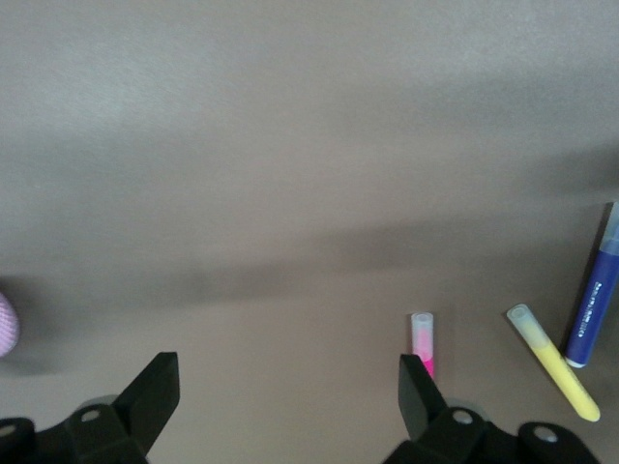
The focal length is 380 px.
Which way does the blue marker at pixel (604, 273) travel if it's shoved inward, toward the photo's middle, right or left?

Left

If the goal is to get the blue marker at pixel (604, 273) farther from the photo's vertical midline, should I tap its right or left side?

Left

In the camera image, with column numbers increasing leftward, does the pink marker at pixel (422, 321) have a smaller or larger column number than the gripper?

Smaller

